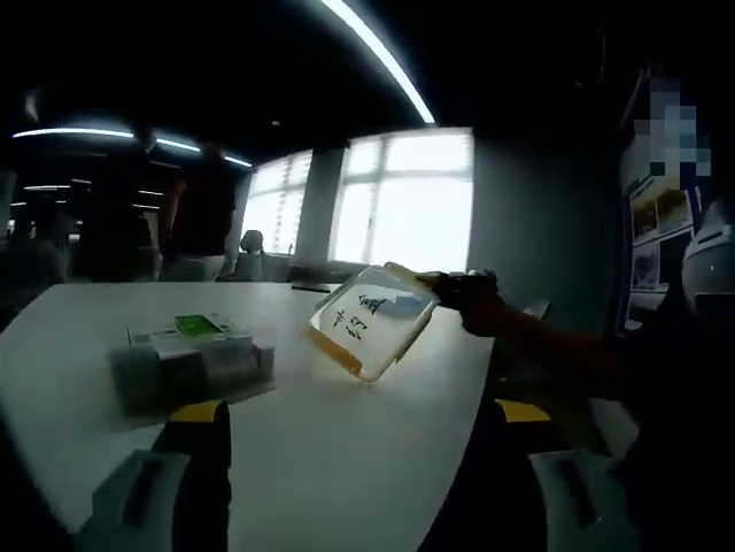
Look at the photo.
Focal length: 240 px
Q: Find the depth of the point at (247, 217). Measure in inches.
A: 171.6 inches.
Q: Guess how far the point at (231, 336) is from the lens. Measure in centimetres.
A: 26.0 centimetres.
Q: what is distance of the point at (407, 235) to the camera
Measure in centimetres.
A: 258.9 centimetres.
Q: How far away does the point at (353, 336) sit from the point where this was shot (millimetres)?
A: 349 millimetres.
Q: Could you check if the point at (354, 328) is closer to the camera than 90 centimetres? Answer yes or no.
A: Yes.
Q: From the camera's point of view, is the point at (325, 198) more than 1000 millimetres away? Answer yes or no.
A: Yes.
